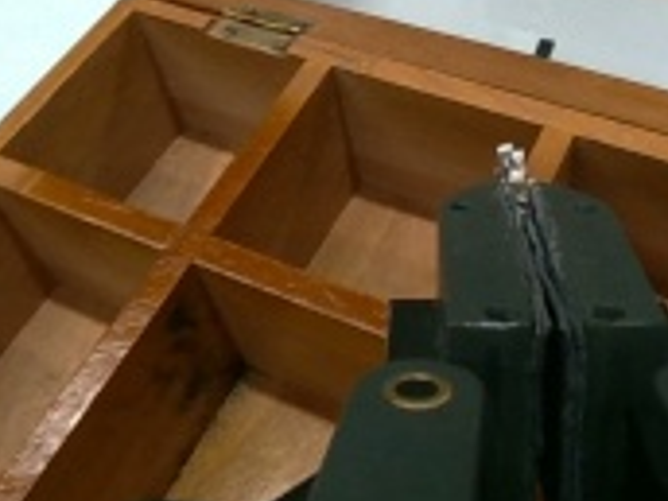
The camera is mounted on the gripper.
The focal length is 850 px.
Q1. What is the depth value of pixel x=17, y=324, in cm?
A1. Maybe 24.2 cm.

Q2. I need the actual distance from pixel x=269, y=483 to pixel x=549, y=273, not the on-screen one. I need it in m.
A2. About 0.135 m.

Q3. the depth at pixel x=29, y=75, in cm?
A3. Depth: 30.5 cm.

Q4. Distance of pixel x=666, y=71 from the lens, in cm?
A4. The depth is 24.3 cm.

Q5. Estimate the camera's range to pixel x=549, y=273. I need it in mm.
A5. Depth: 87 mm.

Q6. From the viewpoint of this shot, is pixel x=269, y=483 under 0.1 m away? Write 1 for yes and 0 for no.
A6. 0

